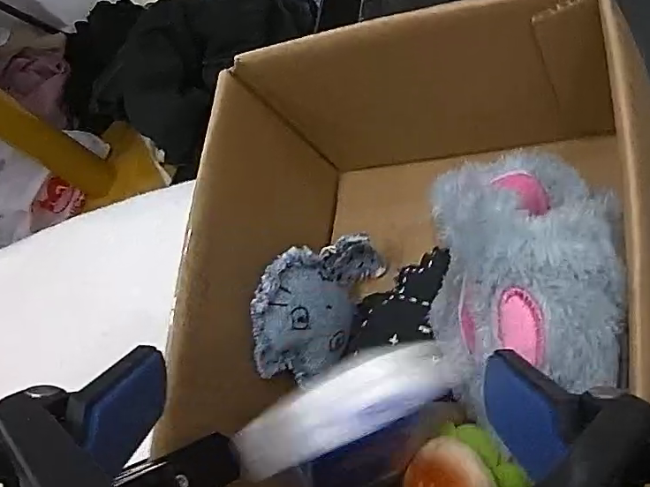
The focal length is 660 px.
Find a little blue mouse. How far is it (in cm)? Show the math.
Position in the image: (306, 308)
Edge pixels: (274, 378), (337, 240)
Apparent size = sqrt((337 - 274)^2 + (378 - 240)^2) = 152 px
Real size: about 5.8 cm
Distance from the camera = focal length * real size / apparent size = 660 * 5.8 / 152 = 25.2 cm
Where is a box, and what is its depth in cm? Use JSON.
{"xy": [642, 114], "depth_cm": 17.5}
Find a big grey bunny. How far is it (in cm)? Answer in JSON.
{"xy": [536, 273], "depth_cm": 15.8}
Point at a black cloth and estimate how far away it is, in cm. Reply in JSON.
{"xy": [408, 295], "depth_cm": 25.2}
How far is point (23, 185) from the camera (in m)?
1.035
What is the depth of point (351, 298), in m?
0.267
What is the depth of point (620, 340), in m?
0.148
